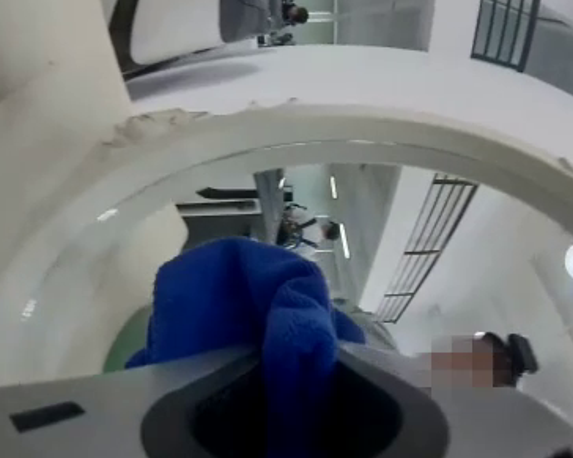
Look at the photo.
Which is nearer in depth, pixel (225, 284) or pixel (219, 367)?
pixel (219, 367)
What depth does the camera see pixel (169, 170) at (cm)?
24.8 cm
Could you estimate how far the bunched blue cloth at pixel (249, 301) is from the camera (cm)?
11.0 cm
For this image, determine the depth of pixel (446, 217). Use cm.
320.6 cm
